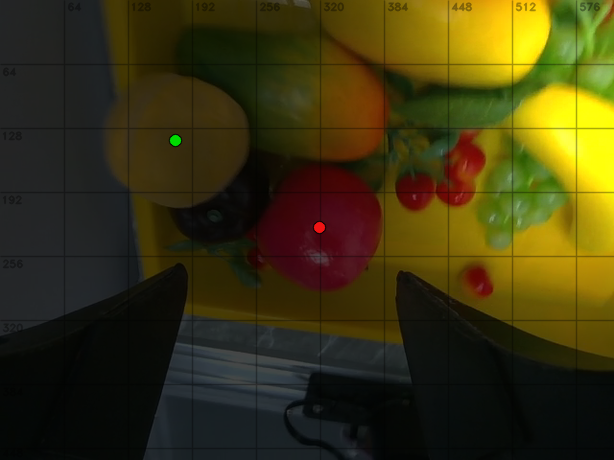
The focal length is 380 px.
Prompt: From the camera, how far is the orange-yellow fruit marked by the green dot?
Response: 0.162m

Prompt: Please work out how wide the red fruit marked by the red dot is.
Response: 0.067m

